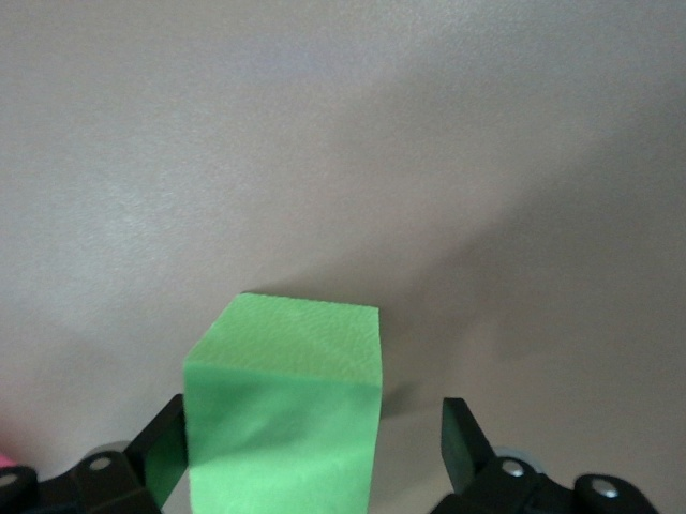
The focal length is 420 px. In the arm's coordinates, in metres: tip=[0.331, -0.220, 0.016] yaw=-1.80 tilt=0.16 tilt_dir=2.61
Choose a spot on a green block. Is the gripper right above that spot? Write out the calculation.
Green block: pixel (282, 398)
Where the gripper would land: (320, 418)
Gap right in the picture ≈ -0.006 m
Gap up in the picture ≈ 0.031 m
Picture right, in the arm's axes = (cos(yaw), sin(yaw)) = (cos(-1.80), sin(-1.80)) = (-0.227, -0.974)
Picture up, in the arm's axes = (-sin(yaw), cos(yaw)) = (0.974, -0.227)
Move = gap right × picture right + gap up × picture up = -0.006 × (-0.227, -0.974) + 0.031 × (0.974, -0.227) = (0.032, -0.001) m
Target = tip + move = (0.331, -0.220) + (0.032, -0.001) = (0.363, -0.221) m
Distance to move = √(0.032² + (-0.001)²) = 0.032 m
Lined up (within 0.02 m)? 0.032 ≥ 0.02, so no
